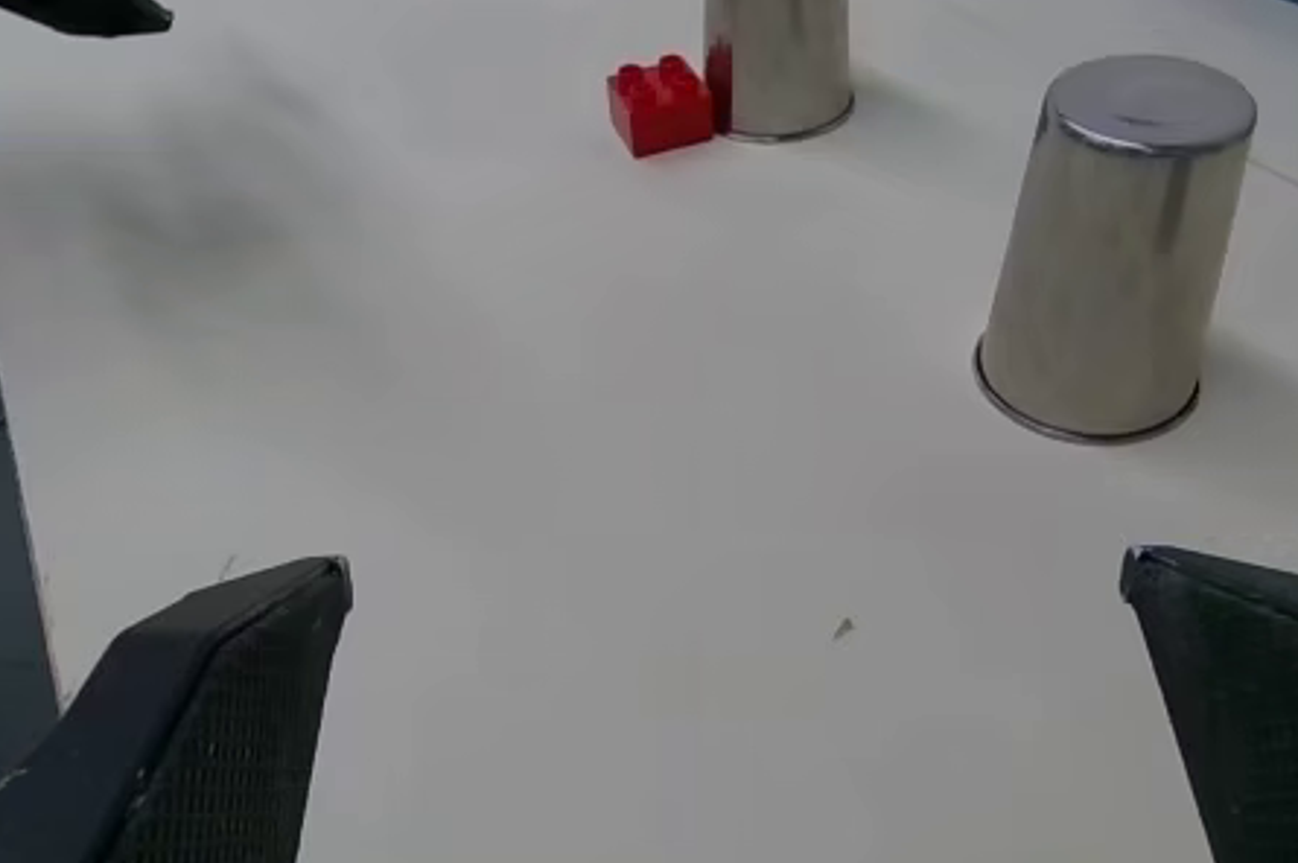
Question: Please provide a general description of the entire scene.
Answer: Two inverted metallic cups stand on a pale, smooth surface, and a red toy brick rests beside the farther one. Dark gripper fingers extend into view from the lower left and lower right. Another dark object is partly visible in the upper left corner, and a faint shadow falls across the left side of the surface.

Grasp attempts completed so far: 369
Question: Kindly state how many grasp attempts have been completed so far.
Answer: 369 grasp attempts

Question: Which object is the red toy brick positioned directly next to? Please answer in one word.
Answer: Cup

Question: What's the small red block at (663, 103)'s width?
Answer: About 3.5 cm across.

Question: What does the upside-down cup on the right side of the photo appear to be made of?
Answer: It appears to be made of shiny, silver-coloured metal.

